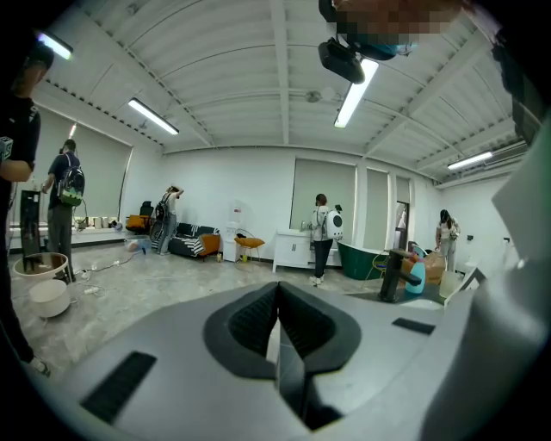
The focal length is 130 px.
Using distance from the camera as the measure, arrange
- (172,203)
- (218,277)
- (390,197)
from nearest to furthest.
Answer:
(218,277)
(172,203)
(390,197)

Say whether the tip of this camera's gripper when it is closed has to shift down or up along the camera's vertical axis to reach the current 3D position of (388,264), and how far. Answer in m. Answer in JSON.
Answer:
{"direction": "down", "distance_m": 0.105}

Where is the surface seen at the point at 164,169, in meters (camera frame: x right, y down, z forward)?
(-3.307, -1.486, 2.980)

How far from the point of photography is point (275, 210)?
2.778 metres

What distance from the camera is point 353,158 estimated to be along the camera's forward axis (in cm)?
265.6

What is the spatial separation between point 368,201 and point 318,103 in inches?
93.29

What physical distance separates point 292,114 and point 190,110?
1.868 meters

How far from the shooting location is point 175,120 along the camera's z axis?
189.0cm

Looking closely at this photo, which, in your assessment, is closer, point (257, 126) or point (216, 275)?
point (216, 275)

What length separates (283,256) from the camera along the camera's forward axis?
2261 mm

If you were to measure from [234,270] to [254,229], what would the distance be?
991 mm

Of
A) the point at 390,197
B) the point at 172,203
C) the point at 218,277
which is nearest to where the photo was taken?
the point at 218,277

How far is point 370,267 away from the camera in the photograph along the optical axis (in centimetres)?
195.3

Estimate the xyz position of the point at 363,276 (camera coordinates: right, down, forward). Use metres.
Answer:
(1.613, 1.060, 2.017)

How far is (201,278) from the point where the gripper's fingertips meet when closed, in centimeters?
202.7

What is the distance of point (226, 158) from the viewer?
2854mm

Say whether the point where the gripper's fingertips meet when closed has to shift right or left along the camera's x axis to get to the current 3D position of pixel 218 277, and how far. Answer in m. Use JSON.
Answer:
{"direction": "left", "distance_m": 0.880}

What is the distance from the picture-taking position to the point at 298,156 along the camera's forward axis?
275.6 cm

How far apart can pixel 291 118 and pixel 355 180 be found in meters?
1.990

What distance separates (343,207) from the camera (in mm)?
2776

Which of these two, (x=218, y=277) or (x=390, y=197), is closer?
(x=218, y=277)

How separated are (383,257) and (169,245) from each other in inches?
165.67

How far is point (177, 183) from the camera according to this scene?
115.46 inches

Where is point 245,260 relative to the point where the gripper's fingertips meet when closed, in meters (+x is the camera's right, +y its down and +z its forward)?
(-0.653, 0.817, 2.532)

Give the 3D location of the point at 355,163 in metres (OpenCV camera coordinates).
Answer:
(1.892, -1.341, 2.661)

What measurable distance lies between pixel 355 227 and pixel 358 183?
105.1 centimetres
